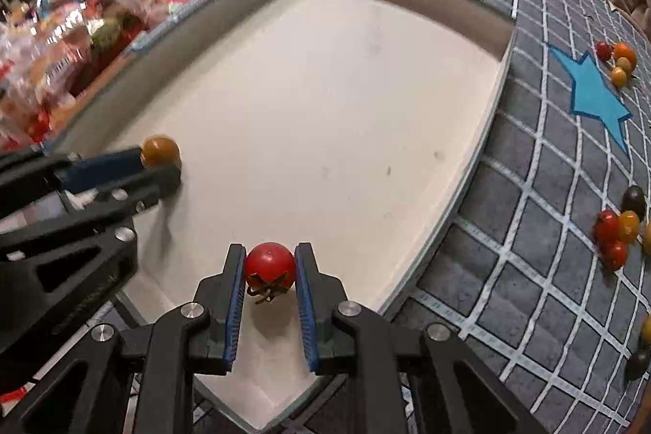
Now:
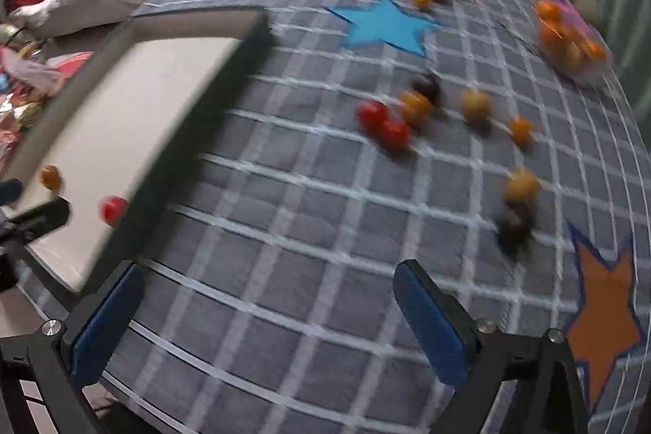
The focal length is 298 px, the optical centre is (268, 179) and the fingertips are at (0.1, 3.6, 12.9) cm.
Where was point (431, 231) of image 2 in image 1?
[615, 367]
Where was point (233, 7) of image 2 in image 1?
out of view
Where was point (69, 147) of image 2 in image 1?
[189, 102]
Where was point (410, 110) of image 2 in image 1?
[628, 231]
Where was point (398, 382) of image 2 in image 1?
out of view
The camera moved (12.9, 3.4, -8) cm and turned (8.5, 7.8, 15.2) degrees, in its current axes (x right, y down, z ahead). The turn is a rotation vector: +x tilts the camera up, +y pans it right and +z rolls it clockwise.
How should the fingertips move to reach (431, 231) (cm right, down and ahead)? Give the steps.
In image 1: (615, 367)
Lens distortion: too large to triangulate
Depth ≈ 15.5 cm
Right of the camera ≈ 9.6 cm
Down from the camera ≈ 3.1 cm
From the fingertips = (right, down, depth) - fingertips = (9.6, 3.1, 15.5) - (0.1, 3.6, 12.9) = (9.5, -0.5, 2.6) cm
Is that point where the fingertips would close? no
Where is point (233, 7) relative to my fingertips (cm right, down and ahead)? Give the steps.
In image 1: out of view, so can't triangulate
Depth ≈ 27.2 cm
Right of the camera ≈ -3.6 cm
Down from the camera ≈ -17.9 cm
From the fingertips = (right, down, depth) - fingertips = (-3.6, -17.9, 27.2) - (0.1, 3.6, 12.9) = (-3.7, -21.5, 14.3) cm
Is that point where the fingertips would close? no
